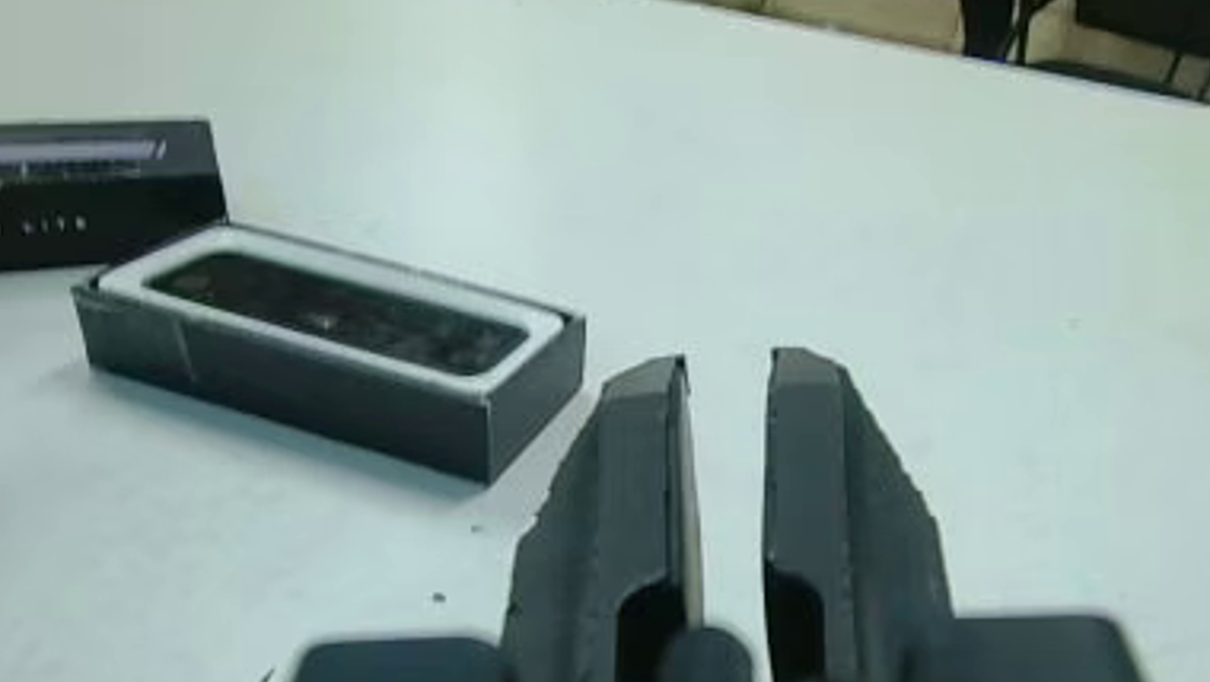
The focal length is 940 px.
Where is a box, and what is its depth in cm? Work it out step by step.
Pixel: (399, 409)
Edge pixels: (98, 277), (561, 406)
Span in the image = √((561 − 98)² + (406 − 277)²) = 481 px
Real span ≈ 11.4 cm
Distance = focal length × real span / span in the image = 940 × 11.4 / 481 = 22.3 cm
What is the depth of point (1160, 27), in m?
2.104
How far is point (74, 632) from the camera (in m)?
0.167
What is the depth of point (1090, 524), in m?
0.235
